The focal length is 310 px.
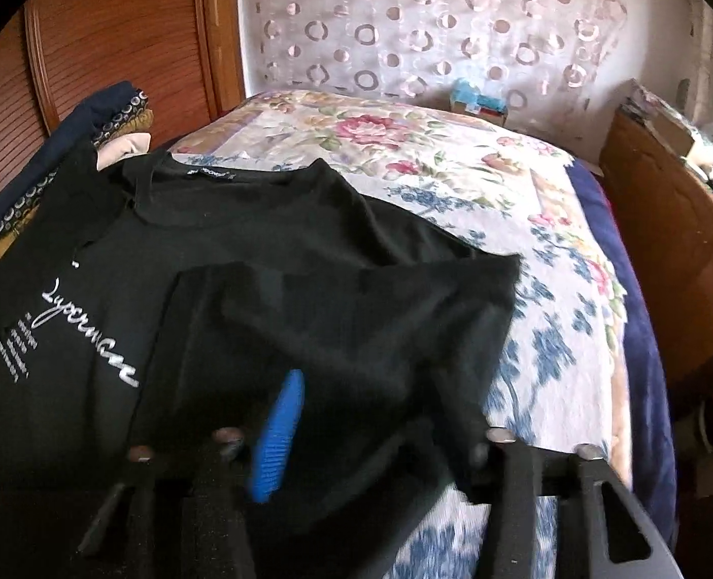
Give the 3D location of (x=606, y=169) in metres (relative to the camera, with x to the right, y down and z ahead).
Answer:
(1.417, -0.697, 1.288)

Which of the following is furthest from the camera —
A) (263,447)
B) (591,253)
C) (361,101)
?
(361,101)

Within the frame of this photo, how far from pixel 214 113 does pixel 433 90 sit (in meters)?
1.169

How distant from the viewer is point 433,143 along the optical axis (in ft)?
2.653

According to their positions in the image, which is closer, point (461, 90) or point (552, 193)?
point (552, 193)

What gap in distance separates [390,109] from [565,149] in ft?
3.797

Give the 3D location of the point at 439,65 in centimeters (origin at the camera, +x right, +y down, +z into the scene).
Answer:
(44.4, -123.2, 137.5)

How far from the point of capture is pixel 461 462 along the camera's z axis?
6.3 cm

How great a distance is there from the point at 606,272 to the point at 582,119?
1424 millimetres

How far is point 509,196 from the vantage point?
634 millimetres

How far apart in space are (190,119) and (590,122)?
1987 mm

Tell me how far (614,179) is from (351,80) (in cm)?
160.0

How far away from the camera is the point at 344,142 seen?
77.3cm

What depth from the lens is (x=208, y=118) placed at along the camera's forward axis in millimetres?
1038

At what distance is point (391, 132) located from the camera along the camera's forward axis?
33.32 inches

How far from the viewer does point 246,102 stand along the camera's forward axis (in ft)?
3.498

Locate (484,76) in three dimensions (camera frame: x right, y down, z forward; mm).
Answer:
(682, -1164, 1333)

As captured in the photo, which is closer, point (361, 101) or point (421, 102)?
point (361, 101)

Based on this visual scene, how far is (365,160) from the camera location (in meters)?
0.699

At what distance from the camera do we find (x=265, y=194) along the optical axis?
231mm

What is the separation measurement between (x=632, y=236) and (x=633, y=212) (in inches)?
4.82

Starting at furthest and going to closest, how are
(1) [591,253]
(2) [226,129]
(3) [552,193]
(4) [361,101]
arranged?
(4) [361,101] → (2) [226,129] → (3) [552,193] → (1) [591,253]

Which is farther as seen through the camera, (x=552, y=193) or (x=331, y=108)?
(x=331, y=108)
